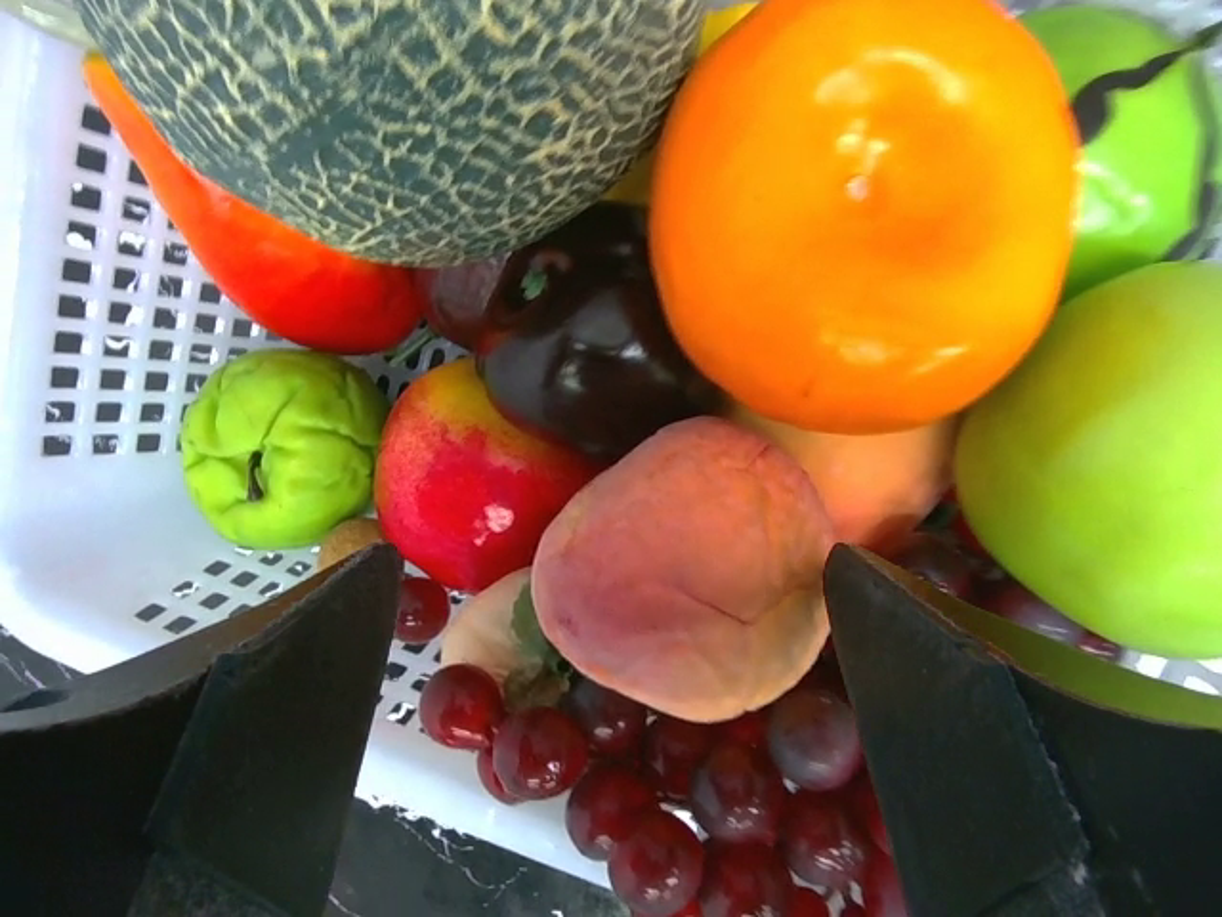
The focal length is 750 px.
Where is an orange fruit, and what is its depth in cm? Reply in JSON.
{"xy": [867, 163], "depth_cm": 12.4}
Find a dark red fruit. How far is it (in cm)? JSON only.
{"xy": [461, 698], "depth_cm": 17.6}
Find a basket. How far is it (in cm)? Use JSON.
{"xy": [117, 325], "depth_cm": 22.2}
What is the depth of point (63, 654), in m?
0.21
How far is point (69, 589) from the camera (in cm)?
21.4
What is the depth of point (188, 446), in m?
0.23
